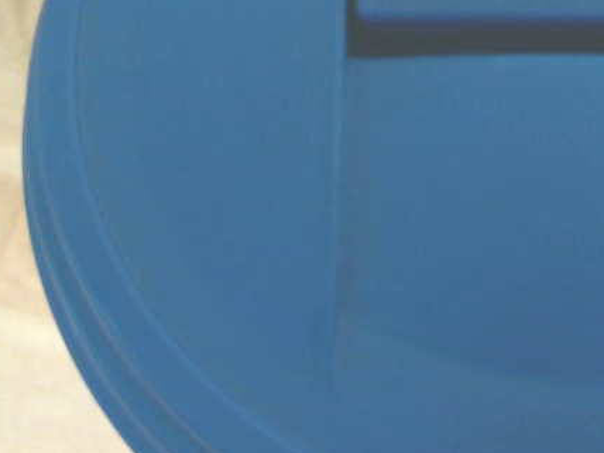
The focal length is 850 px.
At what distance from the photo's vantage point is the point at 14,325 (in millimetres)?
350

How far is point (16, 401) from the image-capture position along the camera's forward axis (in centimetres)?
34.8

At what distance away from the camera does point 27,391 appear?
34.9 centimetres

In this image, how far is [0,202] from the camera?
0.352 metres

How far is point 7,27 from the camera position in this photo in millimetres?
356

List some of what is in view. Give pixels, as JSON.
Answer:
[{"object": "blue lid", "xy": [209, 198]}]

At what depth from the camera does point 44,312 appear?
0.352 meters

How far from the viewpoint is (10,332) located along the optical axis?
350 millimetres
